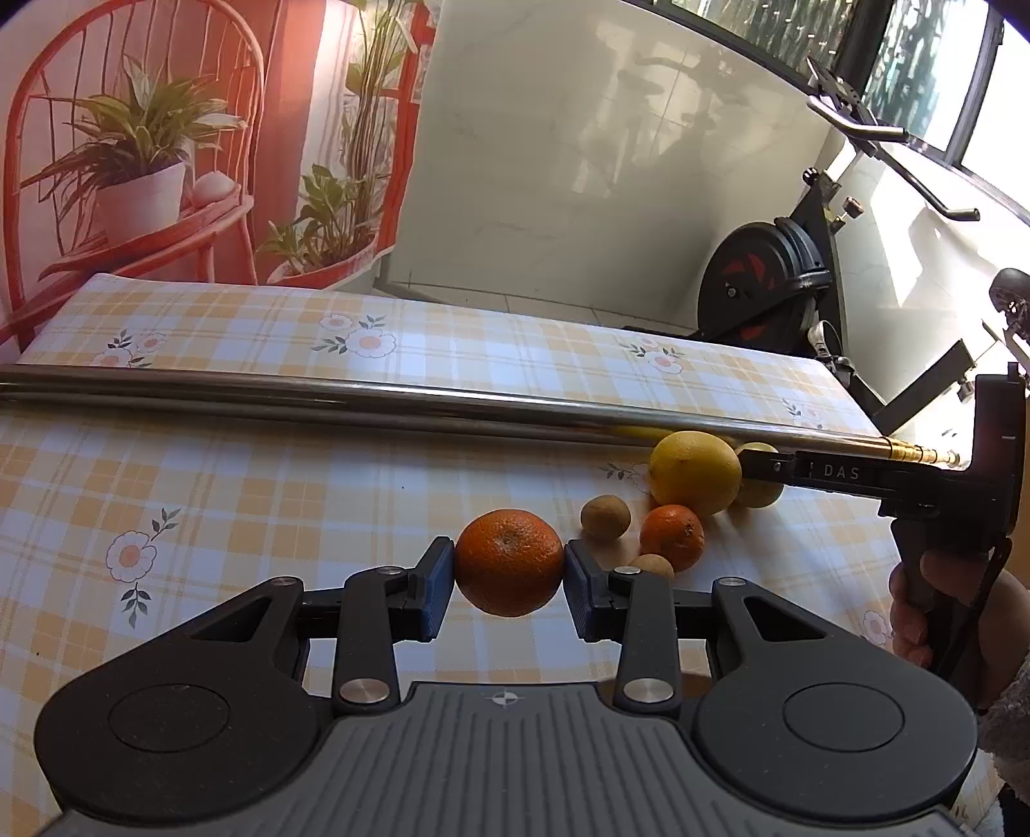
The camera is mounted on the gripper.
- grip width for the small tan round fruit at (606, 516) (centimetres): 2.9
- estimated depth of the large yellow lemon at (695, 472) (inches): 10.6
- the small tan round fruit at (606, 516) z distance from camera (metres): 0.261
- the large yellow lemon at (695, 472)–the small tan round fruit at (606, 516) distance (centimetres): 6.2
